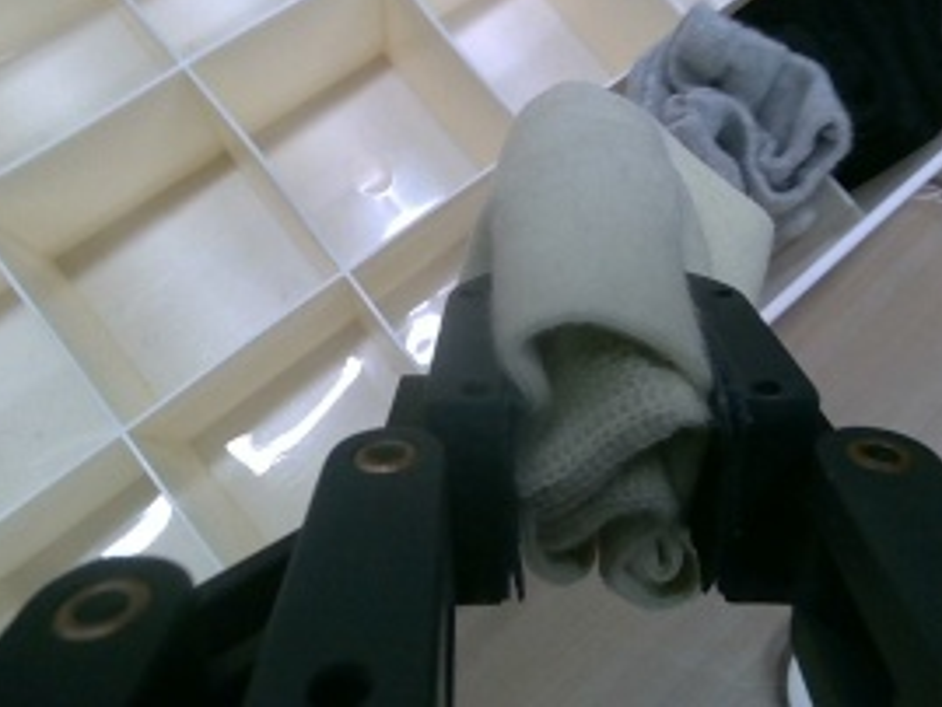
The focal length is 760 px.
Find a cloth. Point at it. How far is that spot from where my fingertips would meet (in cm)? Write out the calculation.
Where the fingertips would meet: pixel (584, 337), depth ≈ 11.4 cm
Cloth: pixel (737, 96), depth ≈ 18.0 cm
Forward = object depth - fingertip depth = 18.0 - 11.4 = 6.6 cm
Right of the fingertips ≈ 4.2 cm
Down from the fingertips ≈ -5.3 cm
Distance = sqrt(forward^2 + right^2 + down^2) = sqrt(6.6^2 + 4.2^2 + (-5.3)^2) = 9.4 cm
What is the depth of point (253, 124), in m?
0.22
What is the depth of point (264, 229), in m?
0.22
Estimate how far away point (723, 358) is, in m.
0.08
